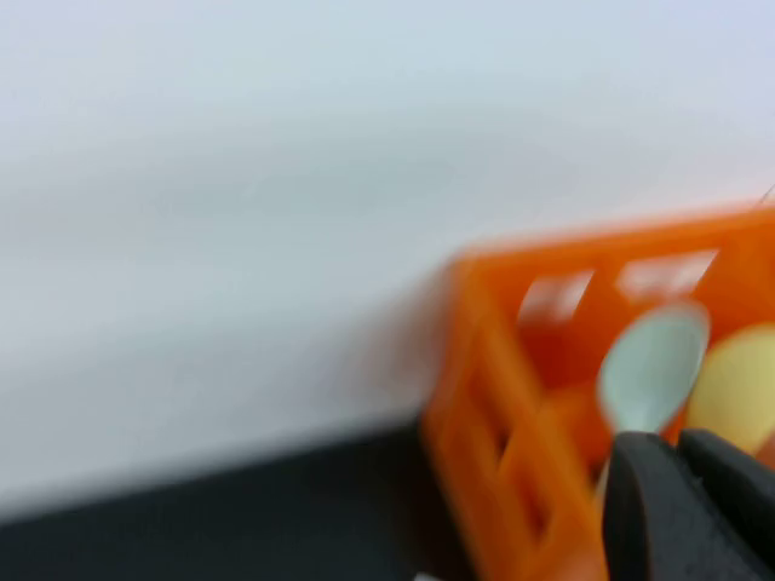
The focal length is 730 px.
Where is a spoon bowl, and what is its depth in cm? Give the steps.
Location: (654, 364)
Opposite edges: (608, 351), (693, 385)
Size in pixels = sqrt((693 - 608)^2 + (385 - 351)^2) = 92 px
True size ≈ 3.3 cm
Depth = focal length * true size / size in pixels = 730 * 3.3 / 92 = 26.2 cm
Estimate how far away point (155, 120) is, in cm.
21.5
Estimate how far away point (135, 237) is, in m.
0.253
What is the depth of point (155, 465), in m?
0.377
